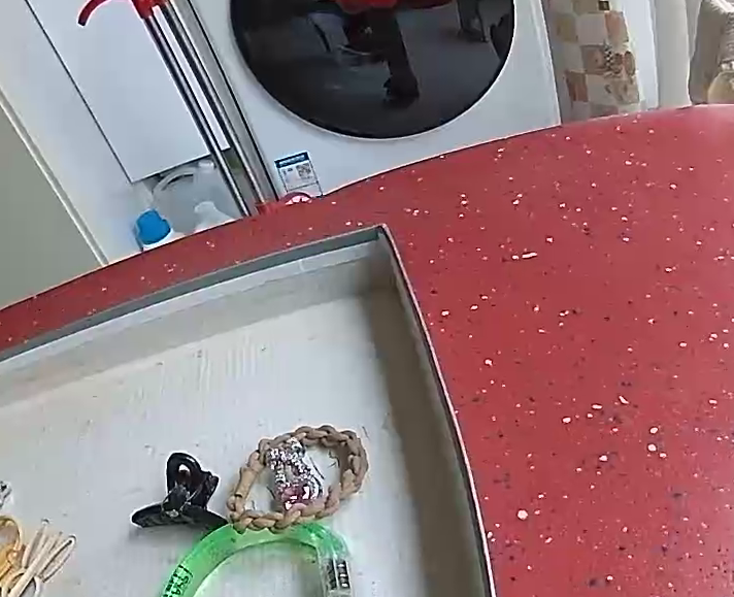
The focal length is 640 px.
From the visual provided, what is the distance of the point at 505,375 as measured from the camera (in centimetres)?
26.2

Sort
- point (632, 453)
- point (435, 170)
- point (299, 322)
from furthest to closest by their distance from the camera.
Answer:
point (435, 170), point (299, 322), point (632, 453)

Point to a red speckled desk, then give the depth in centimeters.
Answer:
(724, 481), 20.1 centimeters

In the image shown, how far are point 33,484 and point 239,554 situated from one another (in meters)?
0.131

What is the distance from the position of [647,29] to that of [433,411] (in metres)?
1.281

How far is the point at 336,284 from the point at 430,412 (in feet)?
0.313

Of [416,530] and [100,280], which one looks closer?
[416,530]

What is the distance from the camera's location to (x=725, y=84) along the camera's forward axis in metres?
0.631

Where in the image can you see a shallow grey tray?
(462,499)

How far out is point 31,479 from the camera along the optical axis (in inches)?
10.77

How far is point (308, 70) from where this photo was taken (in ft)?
3.633

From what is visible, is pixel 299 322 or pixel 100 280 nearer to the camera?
pixel 299 322

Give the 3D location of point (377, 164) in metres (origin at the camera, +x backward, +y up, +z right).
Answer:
(-1.237, 0.265, 0.028)

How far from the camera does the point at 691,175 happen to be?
0.349 meters

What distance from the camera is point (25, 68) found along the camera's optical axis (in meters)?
0.879

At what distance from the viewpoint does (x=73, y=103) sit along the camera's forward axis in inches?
41.47

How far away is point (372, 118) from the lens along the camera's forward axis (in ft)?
3.873

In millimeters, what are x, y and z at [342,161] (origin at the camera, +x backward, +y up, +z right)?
(-1226, 269, -39)

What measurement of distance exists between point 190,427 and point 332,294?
0.097 m
